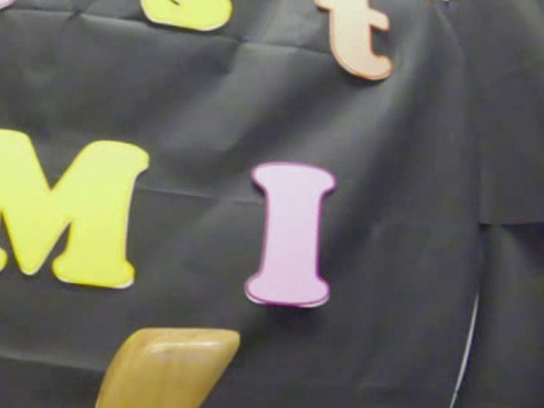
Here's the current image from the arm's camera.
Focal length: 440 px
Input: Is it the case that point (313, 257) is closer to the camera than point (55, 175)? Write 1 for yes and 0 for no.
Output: 0
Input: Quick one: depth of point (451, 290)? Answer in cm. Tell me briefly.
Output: I'd estimate 91.8 centimetres.
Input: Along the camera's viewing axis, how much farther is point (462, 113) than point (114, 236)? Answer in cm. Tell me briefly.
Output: Point (462, 113) is farther by 26.4 centimetres.
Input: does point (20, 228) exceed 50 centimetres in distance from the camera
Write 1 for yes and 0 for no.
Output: 1
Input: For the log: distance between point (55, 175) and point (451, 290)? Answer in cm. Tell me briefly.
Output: My estimate is 88.3 centimetres.
